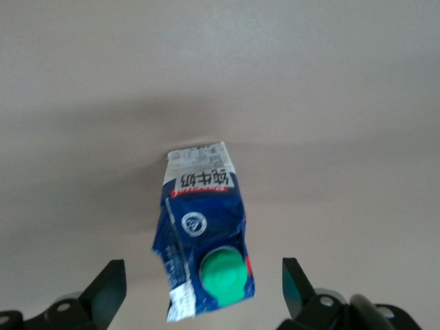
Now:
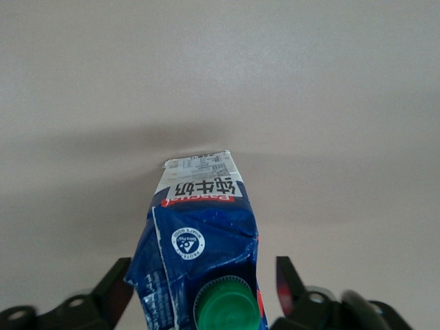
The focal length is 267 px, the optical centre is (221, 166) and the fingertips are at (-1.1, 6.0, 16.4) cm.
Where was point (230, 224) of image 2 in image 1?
[225, 209]
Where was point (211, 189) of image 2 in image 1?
[209, 180]
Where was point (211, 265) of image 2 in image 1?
[212, 239]
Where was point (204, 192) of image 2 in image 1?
[204, 183]
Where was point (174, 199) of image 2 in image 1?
[181, 191]
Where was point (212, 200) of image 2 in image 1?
[210, 191]
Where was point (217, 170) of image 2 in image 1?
[213, 162]
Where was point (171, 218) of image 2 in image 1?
[180, 206]
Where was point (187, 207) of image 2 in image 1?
[192, 197]
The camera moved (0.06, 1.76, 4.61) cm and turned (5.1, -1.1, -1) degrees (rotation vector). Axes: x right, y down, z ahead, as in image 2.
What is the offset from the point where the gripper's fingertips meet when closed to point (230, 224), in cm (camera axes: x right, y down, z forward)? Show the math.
Same point in image 1: (225, 209)
Lens distortion: small
Corrected for the turn = (225, 209) rotated by (-5.1, 1.1, 1) degrees = (229, 234)
Parallax in y = 234 - 224 = 10 px
Pixels from centre = 234 - 166 = 68 px
Depth = (focal length * move down - pixels from centre * move ahead) / parallax = (267 * 1.76 - 68 * 4.61) / 10 = (469.92 - 313.48) / 10 = 156.44 / 10 = 15.6 cm
Right of the camera = (x - centre x) * depth / focal length = (230 - 221) * 15.6 / 267 = 0.5 cm
Down from the camera = (y - centre y) * depth / focal length = (224 - 166) * 15.6 / 267 = 3.4 cm
From the fingertips = (right, down, depth) - fingertips = (0.5, 3.4, 15.6) - (-1.1, 6.0, 16.4) = (1.6, -2.6, -0.8) cm
Between the fingers? no
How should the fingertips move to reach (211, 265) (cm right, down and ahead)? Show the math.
Same point in image 1: (212, 239)
Lens distortion: small
Corrected for the turn = (212, 239) rotated by (-5.1, 1.1, 1) degrees = (215, 265)
Parallax in x = 215 - 211 = 4 px, too small to triangulate
Estimated depth: about 13.0 cm
Right of the camera = (x - centre x) * depth / focal length = (211 - 221) * 13.0 / 267 = -0.5 cm
Down from the camera = (y - centre y) * depth / focal length = (265 - 166) * 13.0 / 267 = 4.8 cm
From the fingertips = (right, down, depth) - fingertips = (-0.5, 4.8, 13.0) - (-1.1, 6.0, 16.4) = (0.6, -1.2, -3.4) cm
Between the fingers? maybe
